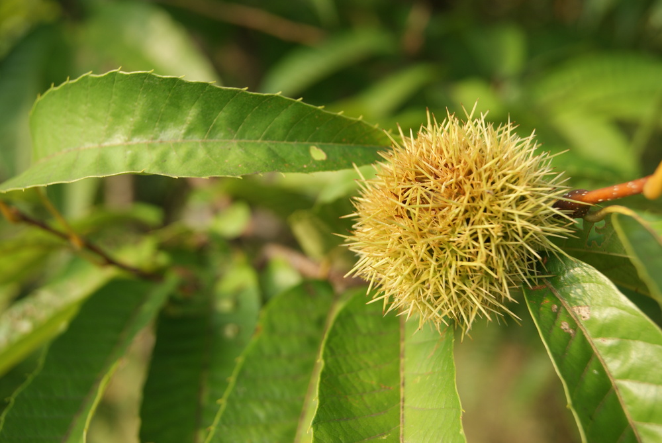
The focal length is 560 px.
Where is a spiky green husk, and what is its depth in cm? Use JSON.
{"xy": [457, 220], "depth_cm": 14.7}
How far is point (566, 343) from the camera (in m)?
0.146
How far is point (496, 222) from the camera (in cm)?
14.7
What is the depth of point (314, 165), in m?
0.169
